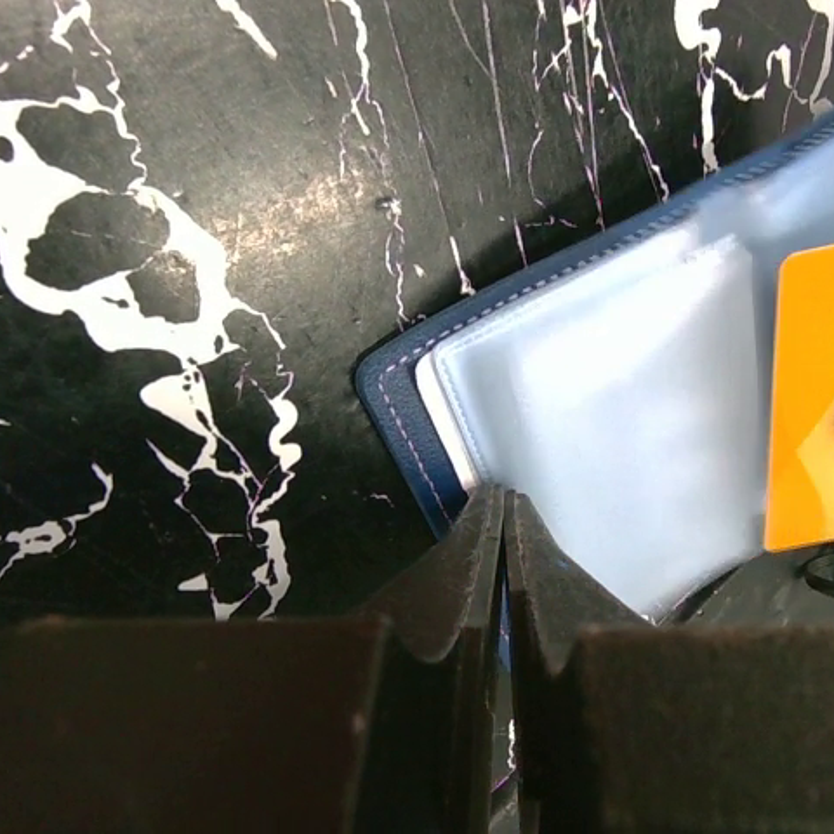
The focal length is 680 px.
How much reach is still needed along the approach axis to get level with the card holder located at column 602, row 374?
0.015 metres
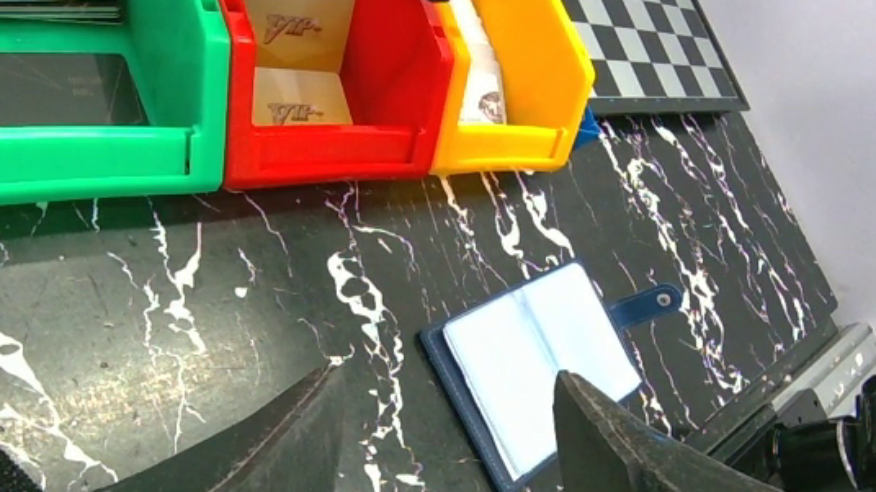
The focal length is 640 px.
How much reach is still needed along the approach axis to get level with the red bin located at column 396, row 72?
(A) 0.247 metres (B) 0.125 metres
A
